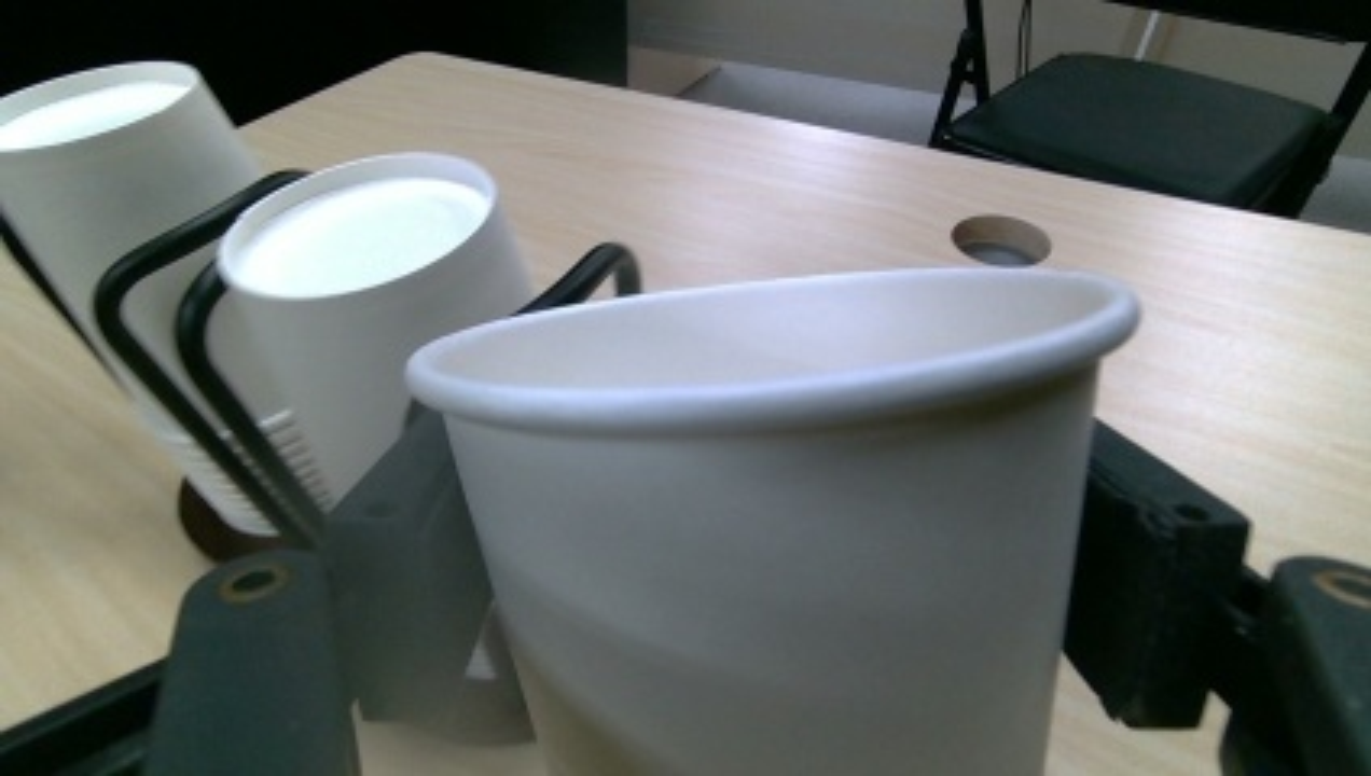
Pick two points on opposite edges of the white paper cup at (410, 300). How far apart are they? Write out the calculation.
Real span: about 5.3 cm
Edge pixels: (267, 363), (519, 254)
Span in pixels = sqrt((519 - 267)^2 + (363 - 254)^2) = 275 px
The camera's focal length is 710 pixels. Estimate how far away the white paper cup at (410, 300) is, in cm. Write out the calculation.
Distance = focal length * real span / span in pixels = 710 * 5.3 / 275 = 13.7 cm
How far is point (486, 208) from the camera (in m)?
0.140
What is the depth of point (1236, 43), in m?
1.184
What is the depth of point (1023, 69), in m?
1.257
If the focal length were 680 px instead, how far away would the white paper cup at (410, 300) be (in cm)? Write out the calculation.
Distance = focal length * real span / span in pixels = 680 * 5.3 / 275 = 13.1 cm
